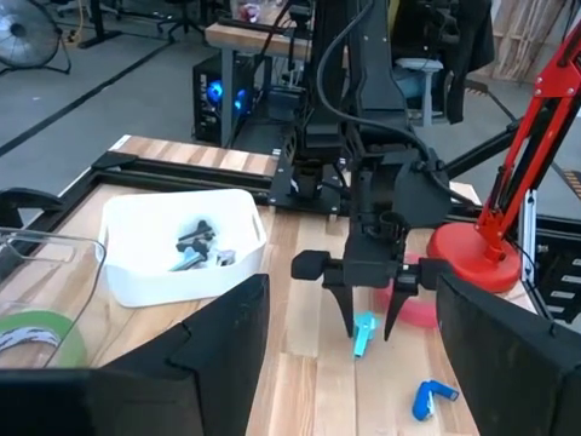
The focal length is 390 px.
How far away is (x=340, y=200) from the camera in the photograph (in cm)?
68.8

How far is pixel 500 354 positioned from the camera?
0.236ft

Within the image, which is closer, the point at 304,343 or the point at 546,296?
the point at 304,343

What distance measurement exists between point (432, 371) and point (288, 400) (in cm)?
17.6

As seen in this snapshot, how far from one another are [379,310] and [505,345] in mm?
470

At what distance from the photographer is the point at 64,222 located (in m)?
0.619

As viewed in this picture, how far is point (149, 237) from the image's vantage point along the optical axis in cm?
58.0

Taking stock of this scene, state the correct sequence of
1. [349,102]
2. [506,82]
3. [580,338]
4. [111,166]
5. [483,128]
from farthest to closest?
[506,82], [483,128], [111,166], [349,102], [580,338]

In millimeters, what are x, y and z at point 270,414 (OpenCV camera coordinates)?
(-20, 201, 399)

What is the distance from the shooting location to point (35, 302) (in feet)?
1.621

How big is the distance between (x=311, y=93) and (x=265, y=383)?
15.92 inches

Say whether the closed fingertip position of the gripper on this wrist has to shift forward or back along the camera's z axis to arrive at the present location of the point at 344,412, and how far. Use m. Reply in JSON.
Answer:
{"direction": "forward", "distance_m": 0.298}

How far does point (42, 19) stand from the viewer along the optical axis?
3339 mm

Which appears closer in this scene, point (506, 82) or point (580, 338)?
point (580, 338)

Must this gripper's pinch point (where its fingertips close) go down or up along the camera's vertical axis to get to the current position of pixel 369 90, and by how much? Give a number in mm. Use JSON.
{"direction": "up", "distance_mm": 162}

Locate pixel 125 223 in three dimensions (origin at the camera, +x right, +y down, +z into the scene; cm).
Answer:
(-22.5, 0.8, 55.4)

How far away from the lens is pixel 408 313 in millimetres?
502

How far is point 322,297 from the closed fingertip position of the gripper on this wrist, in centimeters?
43.6

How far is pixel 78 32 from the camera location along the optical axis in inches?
163.77

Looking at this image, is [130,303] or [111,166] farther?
[111,166]

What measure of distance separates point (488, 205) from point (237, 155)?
503 millimetres

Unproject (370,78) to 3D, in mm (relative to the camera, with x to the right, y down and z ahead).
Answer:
(90, -156, 432)

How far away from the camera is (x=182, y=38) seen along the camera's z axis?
187.62 inches

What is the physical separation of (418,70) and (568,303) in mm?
925

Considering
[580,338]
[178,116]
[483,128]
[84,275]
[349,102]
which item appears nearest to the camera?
[580,338]

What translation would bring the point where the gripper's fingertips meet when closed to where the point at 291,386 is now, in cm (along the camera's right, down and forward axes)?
(-1.7, 16.4, 31.7)

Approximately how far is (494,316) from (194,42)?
5153 mm
